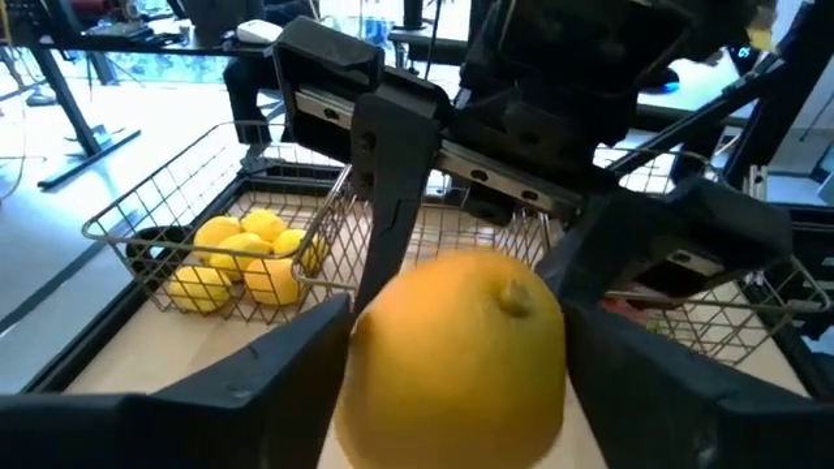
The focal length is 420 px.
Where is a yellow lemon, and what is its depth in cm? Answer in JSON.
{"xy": [274, 287], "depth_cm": 45.2}
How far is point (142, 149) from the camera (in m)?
2.713
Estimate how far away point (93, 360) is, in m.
0.418
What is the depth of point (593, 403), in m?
0.090
